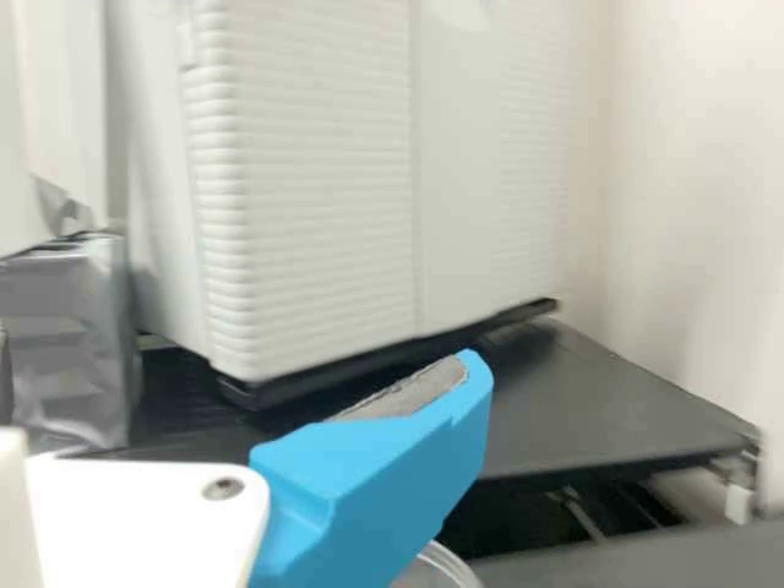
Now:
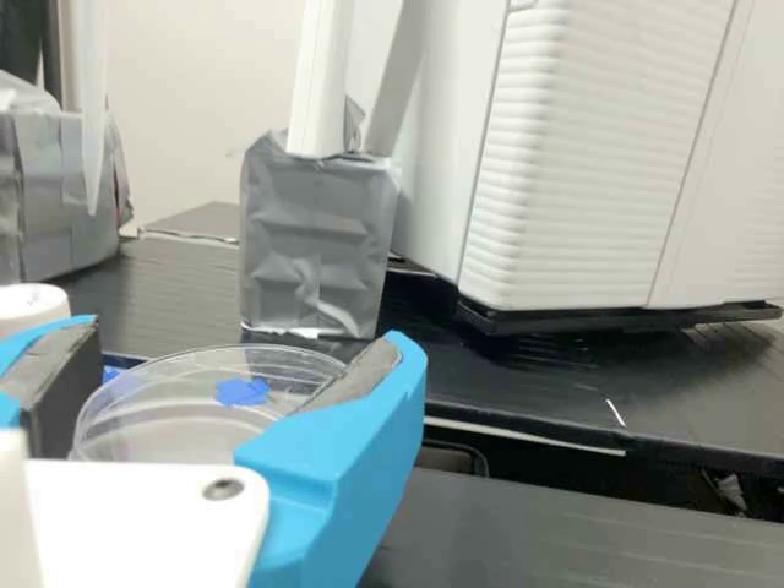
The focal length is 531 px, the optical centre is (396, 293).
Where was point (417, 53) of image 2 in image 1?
[126, 120]
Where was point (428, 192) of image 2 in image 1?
[167, 266]
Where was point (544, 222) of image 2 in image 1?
[276, 280]
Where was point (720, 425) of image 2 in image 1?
[486, 445]
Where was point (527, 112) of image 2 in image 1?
[222, 172]
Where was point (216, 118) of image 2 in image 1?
out of view
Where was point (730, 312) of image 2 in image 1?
[507, 319]
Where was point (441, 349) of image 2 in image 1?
[212, 434]
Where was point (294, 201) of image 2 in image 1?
out of view
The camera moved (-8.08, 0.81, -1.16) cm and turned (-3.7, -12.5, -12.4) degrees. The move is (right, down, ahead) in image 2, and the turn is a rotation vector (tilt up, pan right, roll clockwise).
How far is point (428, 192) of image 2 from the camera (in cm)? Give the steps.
Match in image 1: (167, 266)
Lens distortion: small
With the camera's turn undone = (167, 266) rotated by (3.7, 12.5, 12.4) degrees = (306, 201)
Shift in x = 306 − 428 = -122 px
Pixels from centre = 306 − 396 = -90 px
Depth = (focal length × move right − pixels from centre × move ahead) / shift = (531 × (-8.08) − (-90) × (-1.16)) / (-122) = (-4290.48 − 104.4) / (-122) = -4394.88 / (-122) = 36.0 cm
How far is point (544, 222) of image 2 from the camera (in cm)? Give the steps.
Match in image 1: (276, 280)
Lens distortion: small
With the camera's turn undone = (276, 280) rotated by (3.7, 12.5, 12.4) degrees = (402, 234)
Shift in x = 402 − 544 = -142 px
Pixels from centre = 402 − 396 = 6 px
Depth = (focal length × move right − pixels from centre × move ahead) / shift = (531 × (-8.08) − 6 × (-1.16)) / (-142) = (-4290.48 − (-6.96)) / (-142) = -4283.52 / (-142) = 30.2 cm
